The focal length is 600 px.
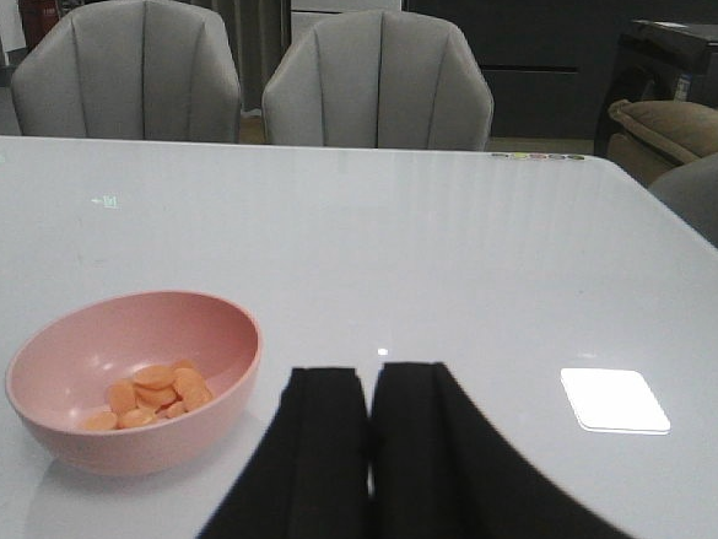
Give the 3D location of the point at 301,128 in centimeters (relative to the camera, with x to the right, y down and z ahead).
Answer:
(-12.2, -30.0, 127.1)

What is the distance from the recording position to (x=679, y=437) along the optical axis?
0.38 metres

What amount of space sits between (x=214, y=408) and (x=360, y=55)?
1.13 meters

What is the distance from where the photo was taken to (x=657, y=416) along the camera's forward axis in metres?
0.40

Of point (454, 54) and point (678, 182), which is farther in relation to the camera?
point (454, 54)

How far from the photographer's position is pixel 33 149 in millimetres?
854

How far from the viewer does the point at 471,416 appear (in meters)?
0.10

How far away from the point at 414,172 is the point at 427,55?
22.16 inches

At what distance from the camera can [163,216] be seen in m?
0.66

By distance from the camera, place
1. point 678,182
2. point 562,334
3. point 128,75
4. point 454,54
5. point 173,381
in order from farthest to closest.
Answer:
1. point 128,75
2. point 454,54
3. point 678,182
4. point 562,334
5. point 173,381

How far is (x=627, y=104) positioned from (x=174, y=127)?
3.836 ft

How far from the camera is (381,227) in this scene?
2.135 feet

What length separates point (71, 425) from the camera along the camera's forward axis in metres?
0.34

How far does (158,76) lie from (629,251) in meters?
1.10

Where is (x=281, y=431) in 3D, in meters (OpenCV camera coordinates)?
(-0.012, 0.026, 0.098)

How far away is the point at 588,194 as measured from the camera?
29.81 inches

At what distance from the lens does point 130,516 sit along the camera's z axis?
31.4 cm

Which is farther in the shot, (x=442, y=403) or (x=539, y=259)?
(x=539, y=259)

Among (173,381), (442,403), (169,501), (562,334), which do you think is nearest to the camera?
(442,403)

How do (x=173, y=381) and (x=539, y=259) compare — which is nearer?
(x=173, y=381)

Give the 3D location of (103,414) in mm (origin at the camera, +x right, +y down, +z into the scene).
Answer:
(-149, 84, 359)

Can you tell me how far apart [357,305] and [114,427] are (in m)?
0.22

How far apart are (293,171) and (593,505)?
0.58 meters
